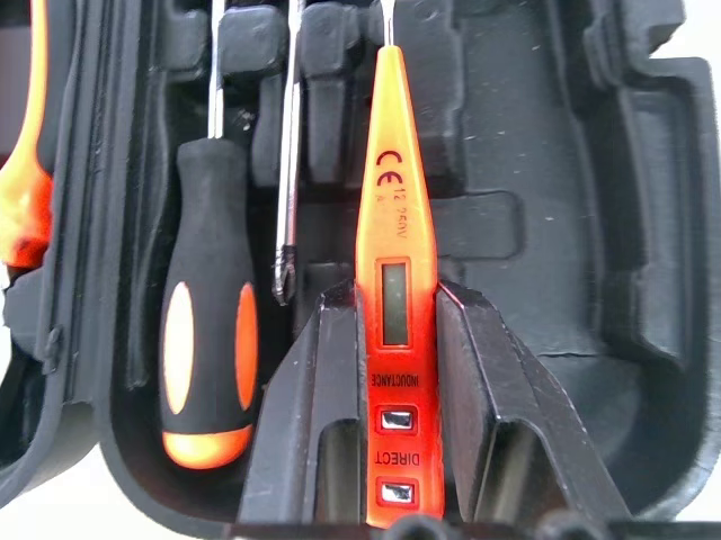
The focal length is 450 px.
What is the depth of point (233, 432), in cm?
10.4
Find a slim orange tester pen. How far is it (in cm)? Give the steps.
Location: (391, 225)
Edge pixels: (355, 286), (437, 283)
Size in the image = √((437 − 355)² + (286 − 283)²) = 82 px
Physical size ≈ 1.7 cm
Depth = focal length × physical size / size in the image = 450 × 1.7 / 82 = 9.3 cm
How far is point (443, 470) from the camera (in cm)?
9.2
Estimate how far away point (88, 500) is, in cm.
12.8
